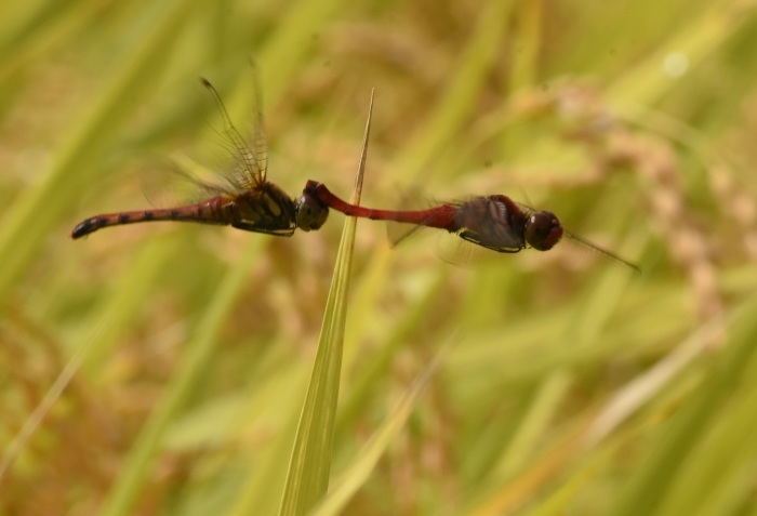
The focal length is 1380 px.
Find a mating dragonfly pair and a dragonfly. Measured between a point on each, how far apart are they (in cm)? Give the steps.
Mating dragonfly pair: pixel (318, 200), depth ≈ 20.4 cm
Dragonfly: pixel (472, 220), depth ≈ 19.8 cm
Difference across the image ≈ 2.2 cm
Depth difference = 20.4 − 19.8 = 0.6 cm
Straight-line distance = √(difference across the image² + depth difference²) = √(2.2² + 0.6²) = 2.3 cm
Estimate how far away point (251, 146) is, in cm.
21.7
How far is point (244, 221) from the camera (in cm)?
20.9
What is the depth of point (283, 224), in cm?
20.6
